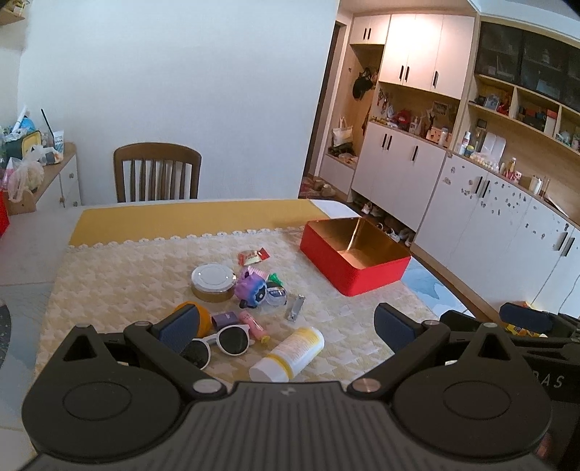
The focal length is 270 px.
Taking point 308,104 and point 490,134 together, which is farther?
point 490,134

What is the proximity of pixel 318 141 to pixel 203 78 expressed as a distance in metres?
2.38

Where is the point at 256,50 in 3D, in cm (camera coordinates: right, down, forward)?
(-15.4, -95.0, 109.0)

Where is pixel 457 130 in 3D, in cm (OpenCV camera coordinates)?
(138.9, -91.4, 175.7)

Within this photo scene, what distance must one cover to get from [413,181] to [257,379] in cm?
234.2

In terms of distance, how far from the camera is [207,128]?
4.001ft

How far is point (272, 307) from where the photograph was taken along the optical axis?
0.43 meters

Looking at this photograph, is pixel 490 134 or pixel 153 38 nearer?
pixel 153 38

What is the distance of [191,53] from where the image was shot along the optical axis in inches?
38.20

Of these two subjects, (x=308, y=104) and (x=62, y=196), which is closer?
(x=62, y=196)

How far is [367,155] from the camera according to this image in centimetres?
264.5

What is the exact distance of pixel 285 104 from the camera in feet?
4.36

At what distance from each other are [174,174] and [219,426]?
1.29 m

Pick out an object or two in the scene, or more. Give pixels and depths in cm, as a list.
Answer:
- open red tin box (356, 269): 46.0 cm
- round lidded jar (213, 282): 42.5 cm
- purple toy (250, 289): 40.2 cm
- nail clipper (296, 307): 43.5 cm
- pink tube (253, 326): 37.6 cm
- wooden chair (158, 172): 119.5 cm

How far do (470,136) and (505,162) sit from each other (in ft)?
1.26

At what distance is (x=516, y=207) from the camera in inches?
54.58

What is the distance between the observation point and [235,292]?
1.353 ft

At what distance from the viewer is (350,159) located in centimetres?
301.8
